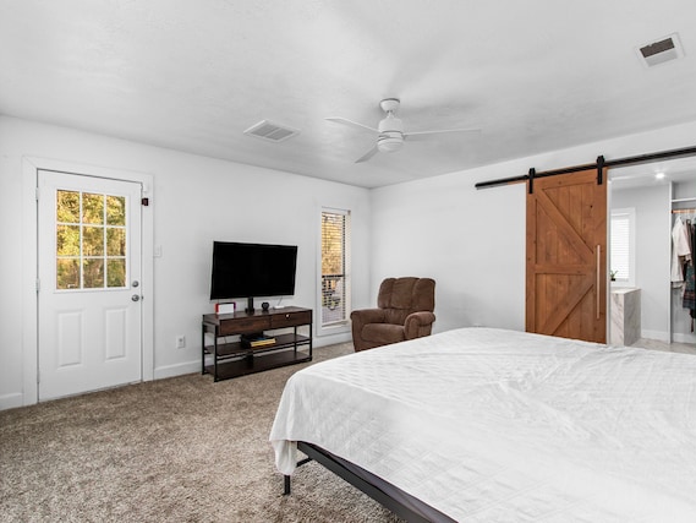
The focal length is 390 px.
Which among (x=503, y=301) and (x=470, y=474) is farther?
(x=503, y=301)

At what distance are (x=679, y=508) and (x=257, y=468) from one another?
2123 millimetres

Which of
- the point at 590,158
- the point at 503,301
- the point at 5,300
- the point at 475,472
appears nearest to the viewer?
the point at 475,472

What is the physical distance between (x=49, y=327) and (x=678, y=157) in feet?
19.5

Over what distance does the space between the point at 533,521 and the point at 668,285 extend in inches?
248

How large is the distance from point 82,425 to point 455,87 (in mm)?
3783

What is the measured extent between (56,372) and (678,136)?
611cm

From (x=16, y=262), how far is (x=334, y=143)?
3.09 meters

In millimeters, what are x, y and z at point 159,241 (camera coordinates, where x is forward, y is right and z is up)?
(4313, -2052, 213)

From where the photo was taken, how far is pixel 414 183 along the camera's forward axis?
5.90 metres

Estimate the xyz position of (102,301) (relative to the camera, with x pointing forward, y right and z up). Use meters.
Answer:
(3.93, -2.44, -0.40)

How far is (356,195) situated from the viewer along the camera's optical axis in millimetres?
6355

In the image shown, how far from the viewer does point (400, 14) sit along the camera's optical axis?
6.47 feet

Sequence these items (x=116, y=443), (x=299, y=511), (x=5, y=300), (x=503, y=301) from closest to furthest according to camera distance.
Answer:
(x=299, y=511), (x=116, y=443), (x=5, y=300), (x=503, y=301)

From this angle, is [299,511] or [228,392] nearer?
[299,511]

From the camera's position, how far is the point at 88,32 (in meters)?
2.16

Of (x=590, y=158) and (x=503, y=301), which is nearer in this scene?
(x=590, y=158)

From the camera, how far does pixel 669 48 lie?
7.46 feet

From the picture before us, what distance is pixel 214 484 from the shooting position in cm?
227

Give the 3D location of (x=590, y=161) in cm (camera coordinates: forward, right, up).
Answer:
(411, 254, 105)

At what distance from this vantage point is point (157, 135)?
389cm

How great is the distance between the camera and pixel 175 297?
4.44 meters

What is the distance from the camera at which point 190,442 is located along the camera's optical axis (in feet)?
9.15
